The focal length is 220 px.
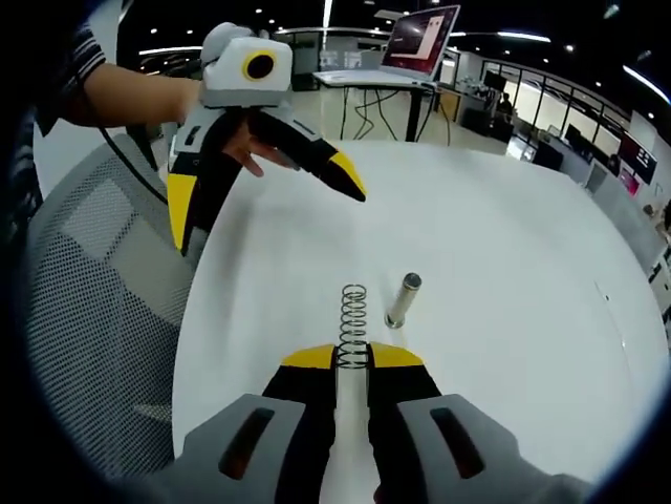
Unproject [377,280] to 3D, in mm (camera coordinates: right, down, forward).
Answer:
(30, 28, 200)

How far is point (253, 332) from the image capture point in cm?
16.0

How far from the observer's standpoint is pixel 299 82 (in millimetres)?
4014

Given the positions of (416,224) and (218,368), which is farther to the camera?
(416,224)

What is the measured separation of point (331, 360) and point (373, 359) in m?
0.02

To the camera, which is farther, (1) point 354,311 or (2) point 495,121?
(2) point 495,121

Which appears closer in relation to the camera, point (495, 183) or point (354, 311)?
point (354, 311)

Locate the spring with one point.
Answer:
[353, 316]

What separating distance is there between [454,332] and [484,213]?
211mm

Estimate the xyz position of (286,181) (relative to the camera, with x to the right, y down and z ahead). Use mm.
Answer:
(-89, -105, 322)

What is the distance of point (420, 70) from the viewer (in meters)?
0.39

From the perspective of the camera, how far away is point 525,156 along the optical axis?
3.07 meters

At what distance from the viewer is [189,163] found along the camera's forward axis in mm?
112

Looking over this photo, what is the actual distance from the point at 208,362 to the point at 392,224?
237 millimetres

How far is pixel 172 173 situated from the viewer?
10.4 cm

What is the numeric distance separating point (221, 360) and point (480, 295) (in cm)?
24.0

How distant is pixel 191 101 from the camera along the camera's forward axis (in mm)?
143

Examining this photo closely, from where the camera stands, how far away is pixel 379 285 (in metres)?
0.20
